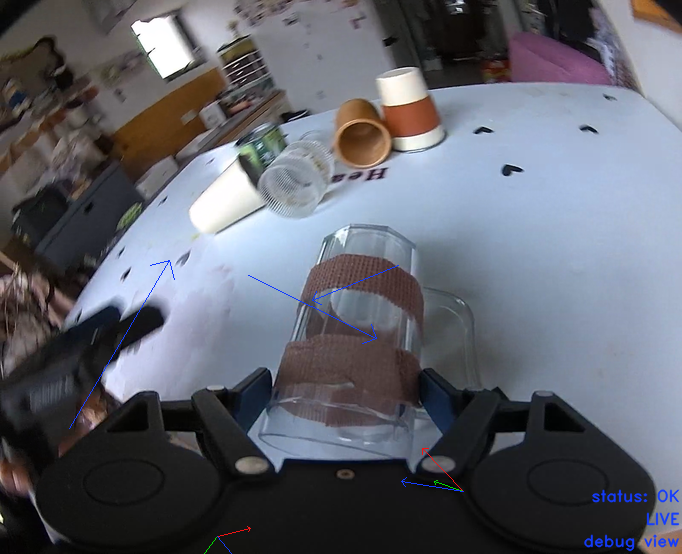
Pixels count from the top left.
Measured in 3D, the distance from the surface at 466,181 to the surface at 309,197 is 177mm.
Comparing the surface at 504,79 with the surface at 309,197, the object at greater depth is the surface at 504,79.
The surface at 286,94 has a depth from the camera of 2624mm.
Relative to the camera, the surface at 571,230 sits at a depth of 215mm.
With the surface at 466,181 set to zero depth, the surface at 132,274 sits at 176mm.
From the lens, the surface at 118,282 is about 491mm away.
